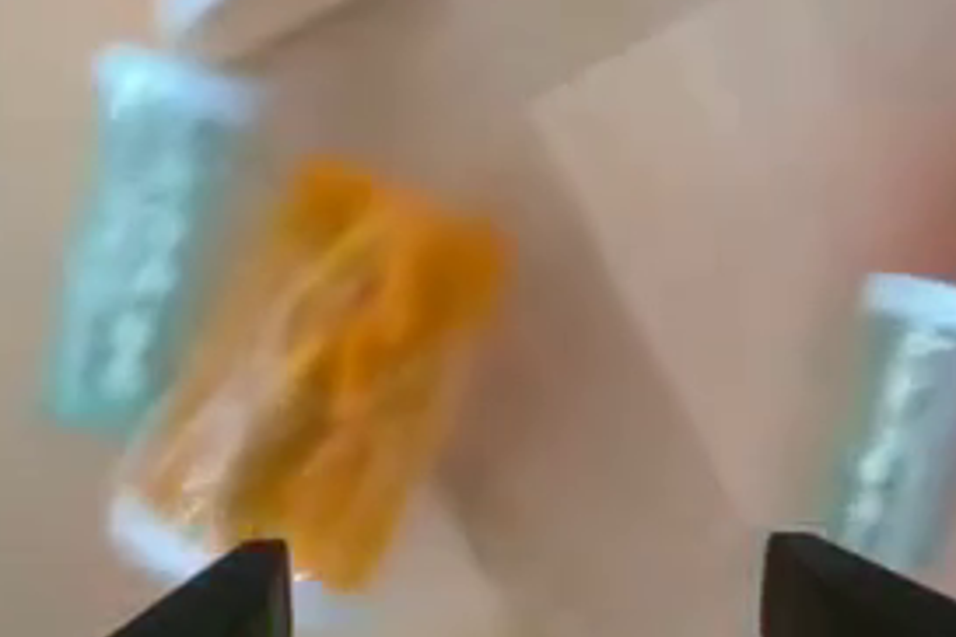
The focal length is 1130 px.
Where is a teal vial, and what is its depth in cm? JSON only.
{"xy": [127, 225], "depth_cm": 18.6}
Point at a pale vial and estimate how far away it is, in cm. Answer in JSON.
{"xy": [898, 418], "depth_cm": 19.7}
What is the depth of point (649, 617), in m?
0.217
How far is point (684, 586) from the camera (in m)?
0.216
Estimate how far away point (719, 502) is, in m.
0.214
